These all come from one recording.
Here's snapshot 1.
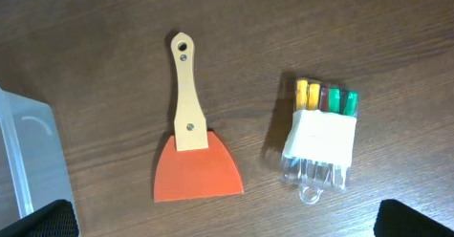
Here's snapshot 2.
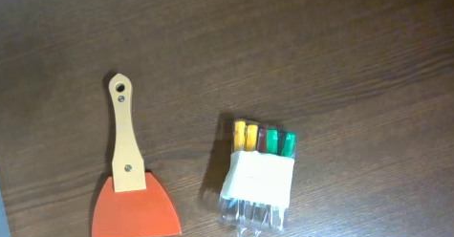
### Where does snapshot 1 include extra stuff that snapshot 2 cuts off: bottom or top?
Bottom.

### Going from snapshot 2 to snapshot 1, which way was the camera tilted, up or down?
Down.

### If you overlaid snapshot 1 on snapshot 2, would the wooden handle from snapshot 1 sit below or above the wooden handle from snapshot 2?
Above.

